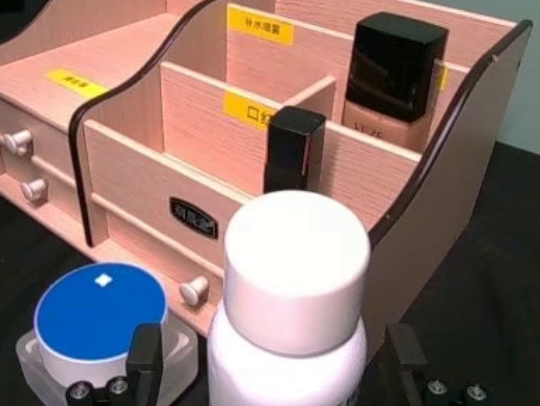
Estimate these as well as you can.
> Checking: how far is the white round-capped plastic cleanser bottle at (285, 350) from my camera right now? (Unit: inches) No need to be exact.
5 inches
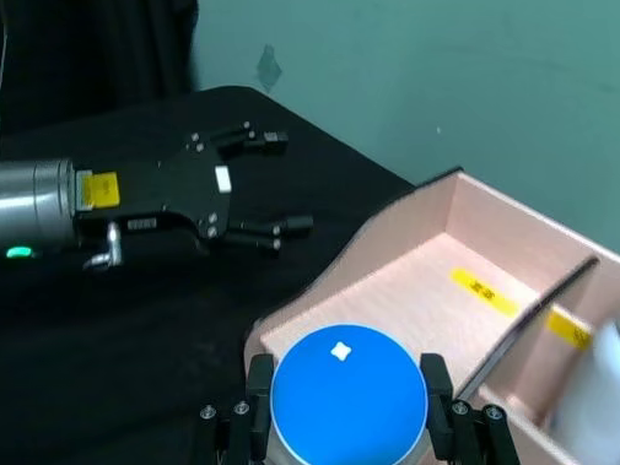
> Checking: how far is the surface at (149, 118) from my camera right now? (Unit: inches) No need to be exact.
28 inches
